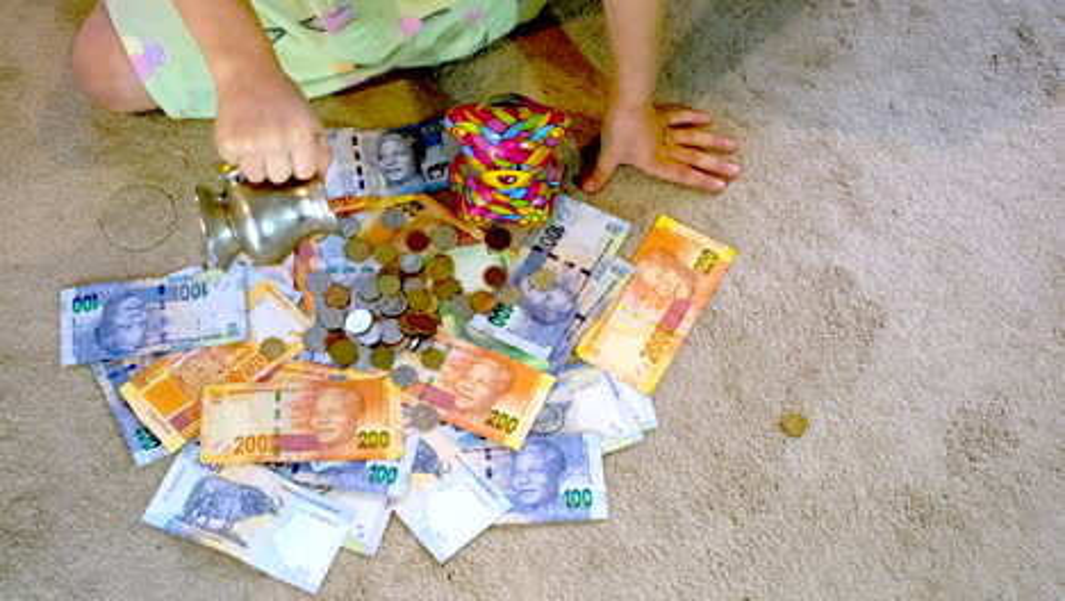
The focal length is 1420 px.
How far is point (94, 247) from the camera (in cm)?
114.6
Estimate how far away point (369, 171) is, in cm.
115.6
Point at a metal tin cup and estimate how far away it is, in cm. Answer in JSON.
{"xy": [260, 217], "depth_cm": 97.0}
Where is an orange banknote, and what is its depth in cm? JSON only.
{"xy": [301, 422], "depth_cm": 109.1}
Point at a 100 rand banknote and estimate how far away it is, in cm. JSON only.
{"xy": [251, 517], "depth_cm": 107.3}
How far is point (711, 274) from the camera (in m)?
1.147
